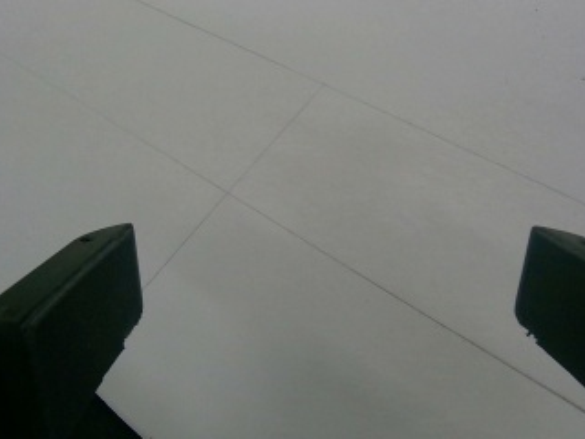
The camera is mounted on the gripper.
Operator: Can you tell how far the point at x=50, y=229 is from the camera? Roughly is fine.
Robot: 21 centimetres.
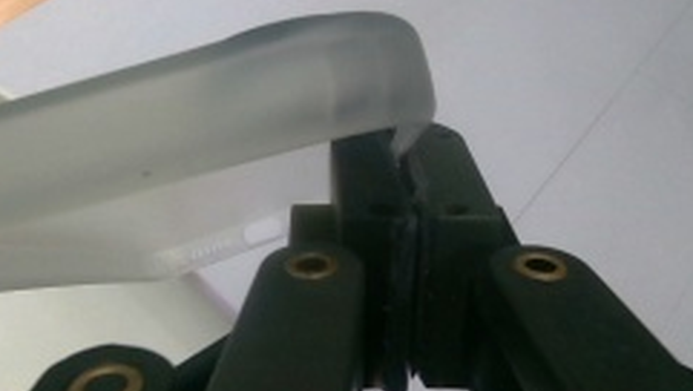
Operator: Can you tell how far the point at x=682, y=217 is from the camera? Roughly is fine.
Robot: 35 centimetres.
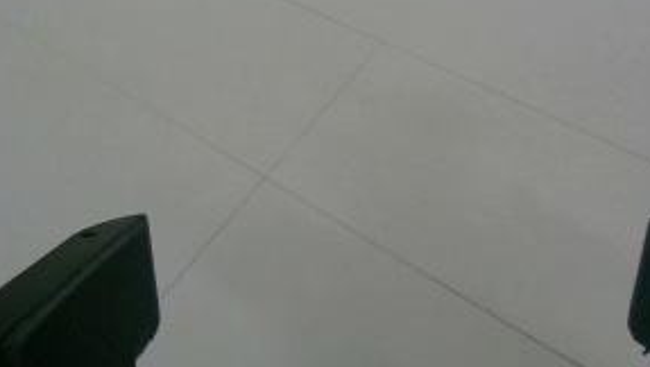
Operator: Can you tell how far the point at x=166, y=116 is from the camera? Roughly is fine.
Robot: 24 centimetres.
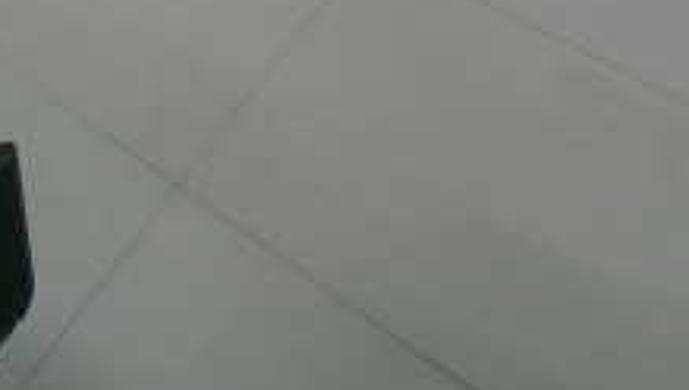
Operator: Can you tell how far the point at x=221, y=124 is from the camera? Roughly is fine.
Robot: 19 centimetres.
